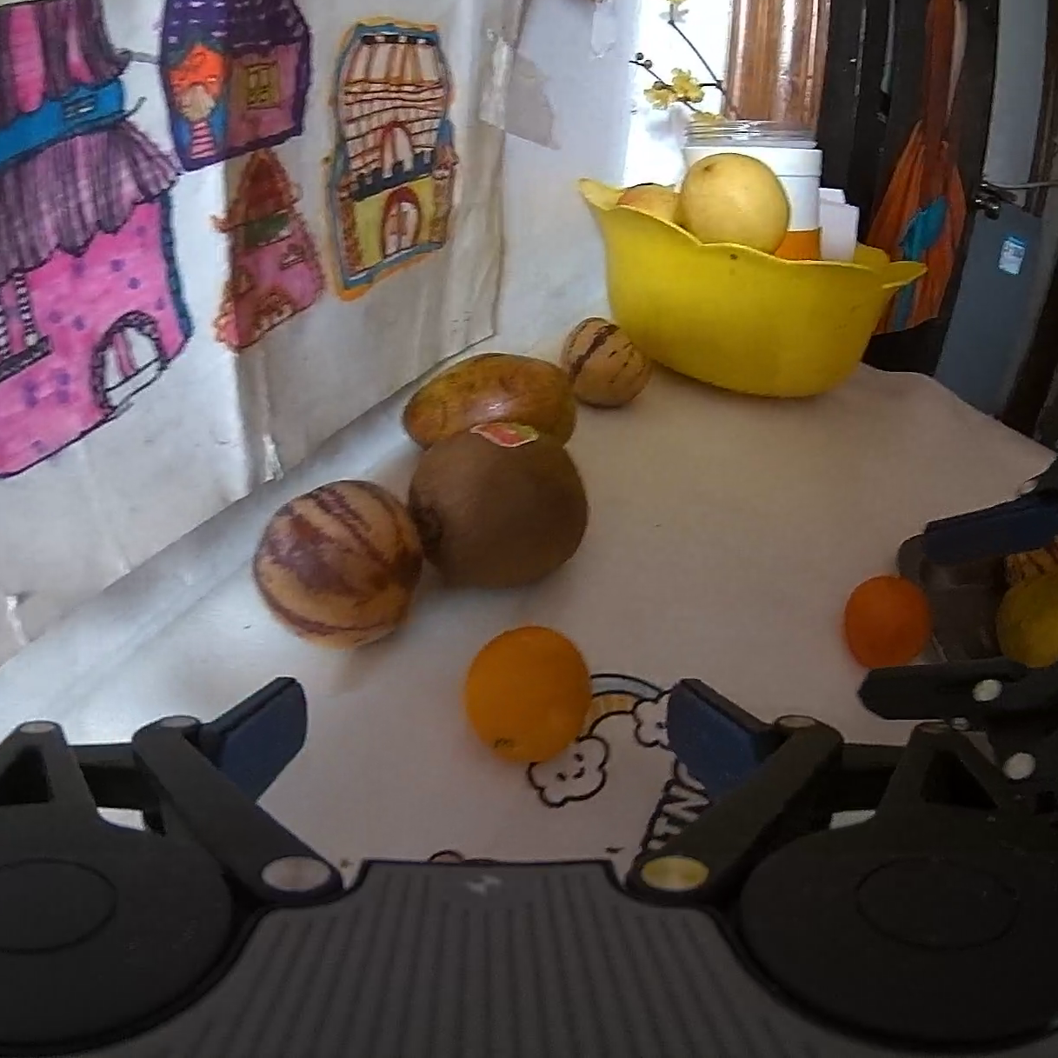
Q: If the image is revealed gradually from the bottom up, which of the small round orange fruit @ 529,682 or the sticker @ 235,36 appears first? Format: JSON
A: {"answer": "the small round orange fruit"}
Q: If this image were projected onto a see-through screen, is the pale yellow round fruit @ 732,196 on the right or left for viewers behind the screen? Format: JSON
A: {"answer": "left"}
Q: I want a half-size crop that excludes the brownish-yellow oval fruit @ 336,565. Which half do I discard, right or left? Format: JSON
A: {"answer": "left"}
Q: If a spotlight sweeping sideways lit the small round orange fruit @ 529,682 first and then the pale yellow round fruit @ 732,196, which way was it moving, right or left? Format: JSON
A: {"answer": "right"}
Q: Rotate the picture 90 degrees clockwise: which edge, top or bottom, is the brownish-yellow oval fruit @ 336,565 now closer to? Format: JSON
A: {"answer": "top"}
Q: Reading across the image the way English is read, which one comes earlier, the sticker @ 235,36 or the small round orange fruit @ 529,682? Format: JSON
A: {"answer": "the sticker"}
